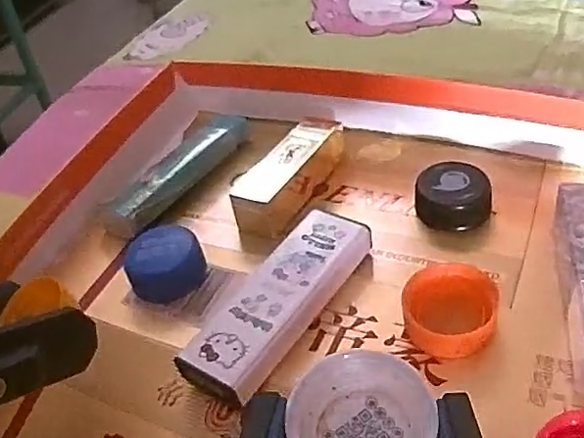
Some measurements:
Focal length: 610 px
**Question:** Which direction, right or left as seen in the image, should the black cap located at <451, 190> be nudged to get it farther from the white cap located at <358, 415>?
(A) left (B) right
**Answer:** B

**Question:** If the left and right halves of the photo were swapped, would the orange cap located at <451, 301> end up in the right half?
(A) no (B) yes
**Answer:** A

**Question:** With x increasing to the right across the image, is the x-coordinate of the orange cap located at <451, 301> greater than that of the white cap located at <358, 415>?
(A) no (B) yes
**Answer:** B

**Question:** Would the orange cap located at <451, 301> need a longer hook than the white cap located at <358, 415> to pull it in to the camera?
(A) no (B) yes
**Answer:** B

